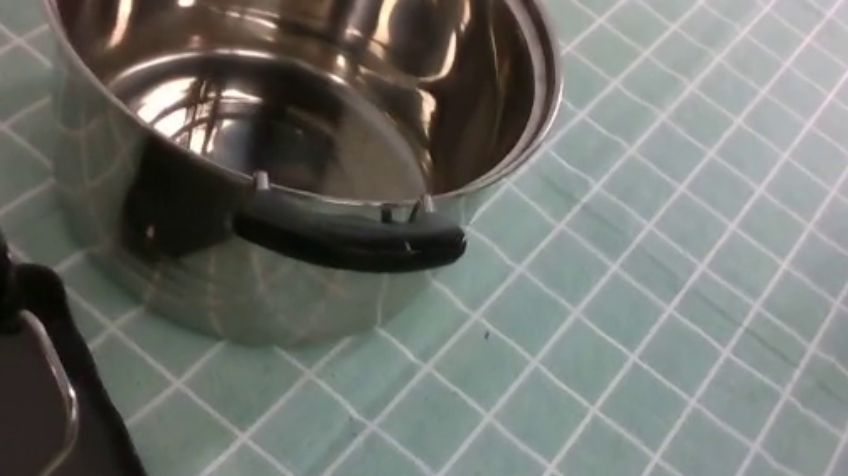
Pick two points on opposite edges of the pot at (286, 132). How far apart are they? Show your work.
Real size ≈ 21.5 cm
Edges: (54, 152), (532, 152)
Size in pixels = 532 - 54 = 478 px
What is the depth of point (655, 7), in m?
0.764
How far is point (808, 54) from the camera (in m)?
0.794
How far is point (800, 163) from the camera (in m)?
0.716
